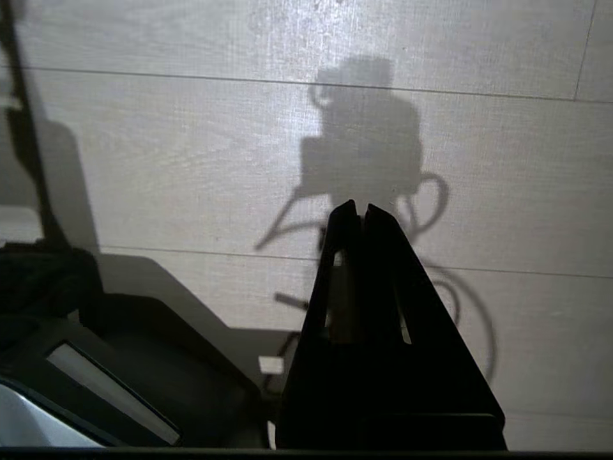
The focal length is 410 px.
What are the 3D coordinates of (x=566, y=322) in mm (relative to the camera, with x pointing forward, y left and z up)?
(487, -321, -115)

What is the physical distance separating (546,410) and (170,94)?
60.7cm

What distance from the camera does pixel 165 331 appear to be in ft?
1.728

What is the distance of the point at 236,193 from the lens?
46.9 centimetres

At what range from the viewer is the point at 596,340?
1.610ft

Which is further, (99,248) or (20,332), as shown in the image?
(99,248)

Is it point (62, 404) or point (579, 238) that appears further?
point (579, 238)

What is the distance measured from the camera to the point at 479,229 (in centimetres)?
46.1

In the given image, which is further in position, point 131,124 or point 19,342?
point 131,124

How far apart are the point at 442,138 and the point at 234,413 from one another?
36.5 centimetres

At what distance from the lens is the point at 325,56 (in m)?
0.422

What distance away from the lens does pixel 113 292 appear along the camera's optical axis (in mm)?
516

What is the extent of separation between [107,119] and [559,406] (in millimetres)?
658

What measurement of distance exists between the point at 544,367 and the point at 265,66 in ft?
1.625

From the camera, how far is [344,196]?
0.461m

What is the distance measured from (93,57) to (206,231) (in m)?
0.216

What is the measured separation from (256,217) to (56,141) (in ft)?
0.769

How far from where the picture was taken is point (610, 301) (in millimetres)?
475

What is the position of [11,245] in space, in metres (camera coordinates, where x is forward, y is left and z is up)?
(0.506, 0.352, -0.018)

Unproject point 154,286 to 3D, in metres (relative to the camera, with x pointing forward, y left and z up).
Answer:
(0.510, 0.185, -0.069)

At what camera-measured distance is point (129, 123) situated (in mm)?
456
